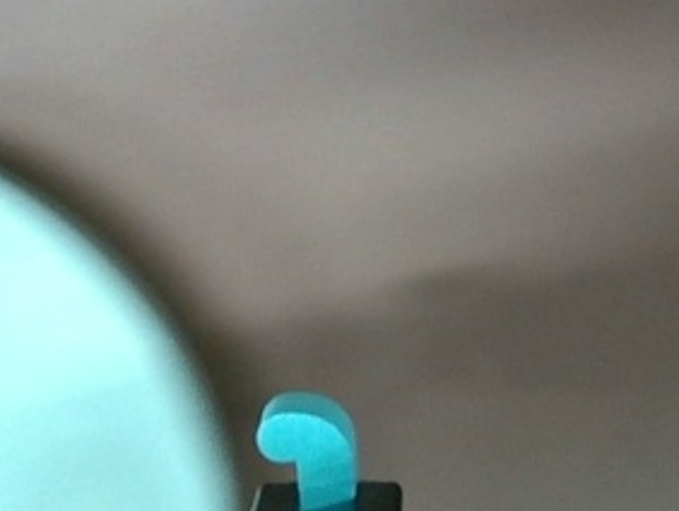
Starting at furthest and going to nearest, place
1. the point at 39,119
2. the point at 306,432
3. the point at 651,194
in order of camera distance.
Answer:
the point at 39,119
the point at 651,194
the point at 306,432

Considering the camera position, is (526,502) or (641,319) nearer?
(641,319)

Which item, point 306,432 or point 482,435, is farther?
point 482,435

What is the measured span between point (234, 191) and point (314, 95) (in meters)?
0.032

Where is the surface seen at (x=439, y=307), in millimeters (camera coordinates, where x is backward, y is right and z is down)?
(-233, 25, 13)

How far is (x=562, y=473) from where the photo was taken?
0.802ft

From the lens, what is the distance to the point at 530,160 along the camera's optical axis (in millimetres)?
213

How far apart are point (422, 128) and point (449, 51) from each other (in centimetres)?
1.9

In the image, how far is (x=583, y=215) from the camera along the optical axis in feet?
0.709

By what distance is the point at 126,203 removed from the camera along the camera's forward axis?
0.238 metres

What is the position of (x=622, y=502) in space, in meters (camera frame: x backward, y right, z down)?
(-0.245, 0.074, 0.064)

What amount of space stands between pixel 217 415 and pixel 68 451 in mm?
44

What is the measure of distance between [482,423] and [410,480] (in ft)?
0.090

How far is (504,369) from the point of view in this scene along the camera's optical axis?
236 mm

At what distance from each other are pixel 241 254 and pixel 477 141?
0.067 meters

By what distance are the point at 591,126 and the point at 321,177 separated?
65 mm

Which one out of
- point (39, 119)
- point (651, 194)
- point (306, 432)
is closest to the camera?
point (306, 432)

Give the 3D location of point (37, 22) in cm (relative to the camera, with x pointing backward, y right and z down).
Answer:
(-22.4, -7.3, -5.6)

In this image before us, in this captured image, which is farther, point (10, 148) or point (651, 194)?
point (10, 148)

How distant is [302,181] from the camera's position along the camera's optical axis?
0.743ft

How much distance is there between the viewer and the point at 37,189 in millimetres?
242

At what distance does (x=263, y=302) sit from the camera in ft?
0.793

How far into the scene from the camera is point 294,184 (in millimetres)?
227
